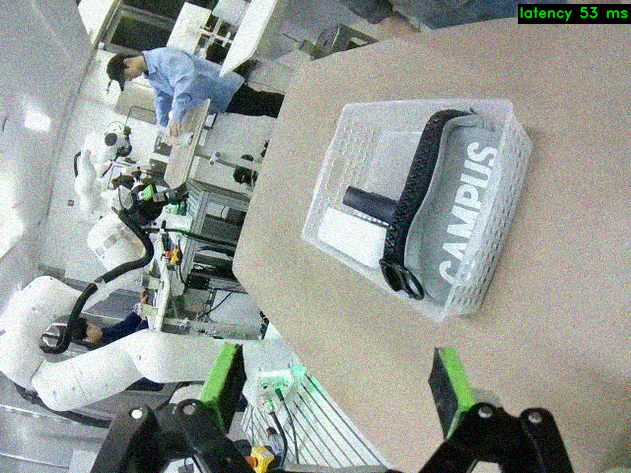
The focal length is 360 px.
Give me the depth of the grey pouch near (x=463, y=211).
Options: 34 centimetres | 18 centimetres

34 centimetres

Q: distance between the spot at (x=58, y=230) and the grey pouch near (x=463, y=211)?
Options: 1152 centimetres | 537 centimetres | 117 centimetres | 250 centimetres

537 centimetres

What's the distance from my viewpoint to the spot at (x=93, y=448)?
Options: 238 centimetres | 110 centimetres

238 centimetres

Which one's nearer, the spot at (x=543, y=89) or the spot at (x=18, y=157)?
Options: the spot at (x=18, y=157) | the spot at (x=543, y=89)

the spot at (x=543, y=89)

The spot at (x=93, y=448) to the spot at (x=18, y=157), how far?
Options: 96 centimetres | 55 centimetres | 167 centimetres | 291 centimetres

291 centimetres

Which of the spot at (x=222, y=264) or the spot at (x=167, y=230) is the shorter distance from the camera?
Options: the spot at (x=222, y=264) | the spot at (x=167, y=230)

the spot at (x=167, y=230)

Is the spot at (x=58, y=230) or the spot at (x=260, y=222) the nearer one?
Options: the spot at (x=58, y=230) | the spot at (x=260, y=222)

the spot at (x=260, y=222)

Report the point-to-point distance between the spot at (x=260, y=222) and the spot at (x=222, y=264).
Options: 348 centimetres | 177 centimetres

177 centimetres

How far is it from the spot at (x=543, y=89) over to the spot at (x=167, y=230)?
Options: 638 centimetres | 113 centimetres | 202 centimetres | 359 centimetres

202 centimetres

